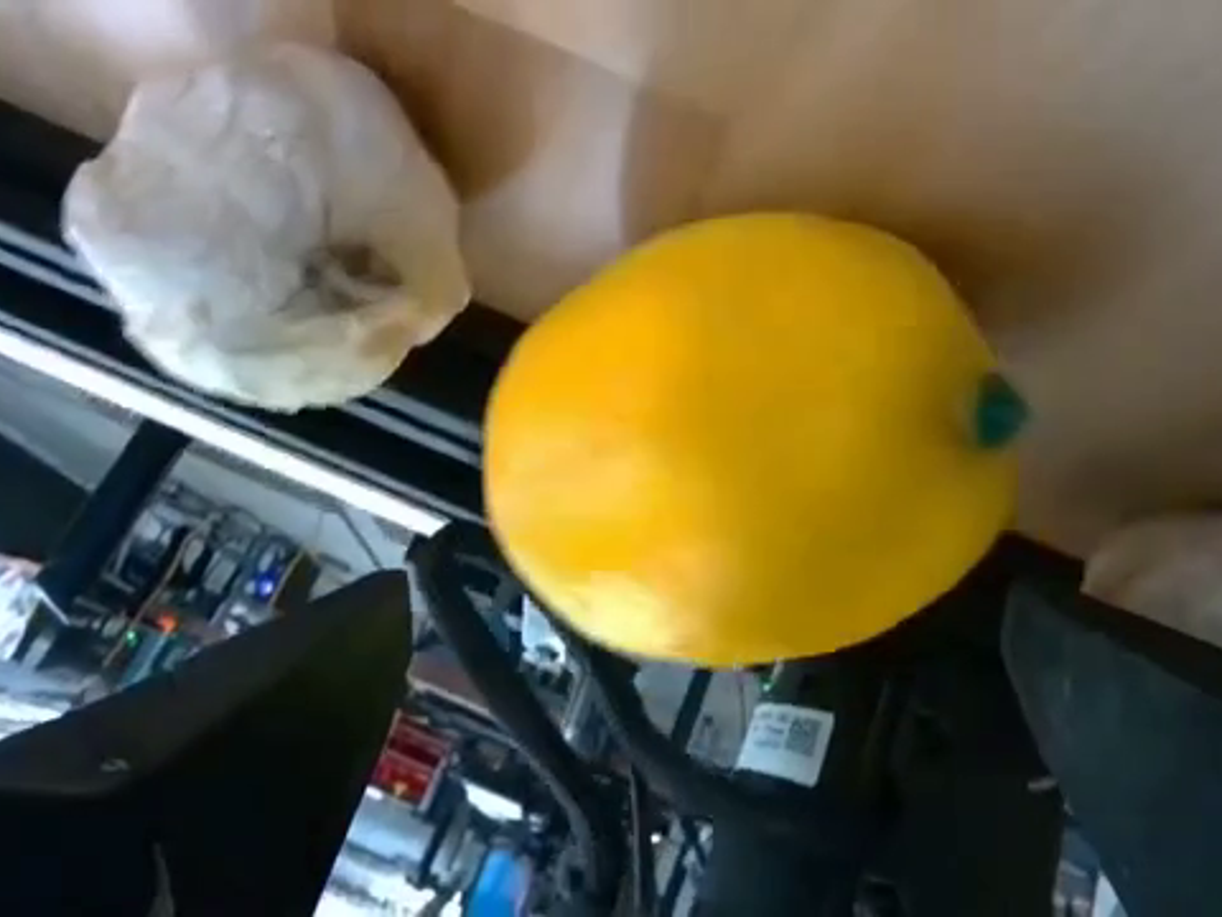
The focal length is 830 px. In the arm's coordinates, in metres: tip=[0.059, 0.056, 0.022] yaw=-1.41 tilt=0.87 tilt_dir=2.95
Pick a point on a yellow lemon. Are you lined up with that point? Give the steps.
Yellow lemon: pixel (747, 434)
Where the gripper would land if lowered vertically: (799, 389)
Offset right in the image: about -0.003 m
Offset up in the image: about 0.039 m, ignoring height (the point only appears below the landing spot because of the viewpoint)
Image right, in the arm's axes = (cos(yaw), sin(yaw)) = (cos(-1.41), sin(-1.41)) = (0.160, -0.987)
Image up, in the arm's axes = (-sin(yaw), cos(yaw)) = (0.987, 0.160)
Move = offset right * image right + offset up * image up = -0.003 * (0.160, -0.987) + 0.039 * (0.987, 0.160) = (0.038, 0.009) m
New position = tip + move = (0.059, 0.056) + (0.038, 0.009) = (0.097, 0.065) m
Distance to move = sqrt(0.038^2 + 0.009^2) = 0.039 m
Lined up (within 0.02 m)? 0.039 >= 0.02, so no
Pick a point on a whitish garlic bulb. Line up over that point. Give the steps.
Whitish garlic bulb: pixel (263, 233)
Where the gripper would land if lowered vertically: (799, 389)
Offset right in the image: about -0.054 m
Offset up in the image: about 0.043 m
Image right, in the arm's axes = (cos(yaw), sin(yaw)) = (cos(-1.41), sin(-1.41)) = (0.160, -0.987)
Image up, in the arm's axes = (-sin(yaw), cos(yaw)) = (0.987, 0.160)
Move = offset right * image right + offset up * image up = -0.054 * (0.160, -0.987) + 0.043 * (0.987, 0.160) = (0.034, 0.060) m
New position = tip + move = (0.059, 0.056) + (0.034, 0.060) = (0.093, 0.116) m
Distance to move = sqrt(0.034^2 + 0.060^2) = 0.069 m
Already lined up (within 0.02 m)? 0.069 >= 0.02, so no
